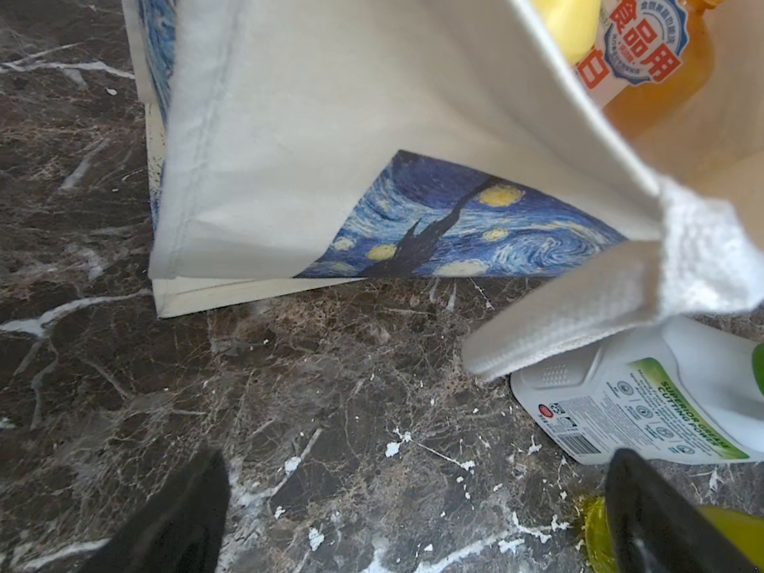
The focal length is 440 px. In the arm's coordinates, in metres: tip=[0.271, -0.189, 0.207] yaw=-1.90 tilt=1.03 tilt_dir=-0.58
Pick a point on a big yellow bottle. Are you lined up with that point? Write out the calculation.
Big yellow bottle: pixel (645, 69)
Going straight down, the gripper lands at: (283, 482)
Error right in the picture ≈ 0.159 m
Error up in the picture ≈ 0.205 m
Picture right, in the arm's axes = (cos(yaw), sin(yaw)) = (cos(-1.90), sin(-1.90)) = (-0.323, -0.946)
Picture up, in the arm's axes = (-sin(yaw), cos(yaw)) = (0.946, -0.323)
Move = error right · picture right + error up · picture up = 0.159 · (-0.323, -0.946) + 0.205 · (0.946, -0.323) = (0.143, -0.217) m
Target = tip + move = (0.271, -0.189) + (0.143, -0.217) = (0.414, -0.406) m
Distance to move = √(0.143² + (-0.217)²) = 0.260 m
Lined up (within 0.02 m)? 0.260 ≥ 0.02, so no
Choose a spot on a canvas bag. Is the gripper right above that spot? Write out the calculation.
Canvas bag: pixel (336, 80)
Going straight down, the gripper lands at: (283, 482)
Error right in the picture ≈ -0.032 m (measured in the arm's xy plane; from this camera angle, the point appears right of the landing spot)
Error up in the picture ≈ 0.065 m
Picture right, in the arm's axes = (cos(yaw), sin(yaw)) = (cos(-1.90), sin(-1.90)) = (-0.323, -0.946)
Picture up, in the arm's axes = (-sin(yaw), cos(yaw)) = (0.946, -0.323)
Move = error right · picture right + error up · picture up = -0.032 · (-0.323, -0.946) + 0.065 · (0.946, -0.323) = (0.072, 0.009) m
Target = tip + move = (0.271, -0.189) + (0.072, 0.009) = (0.343, -0.180) m
Distance to move = √(0.072² + 0.009²) = 0.073 m
Lined up (within 0.02 m)? 0.073 ≥ 0.02, so no
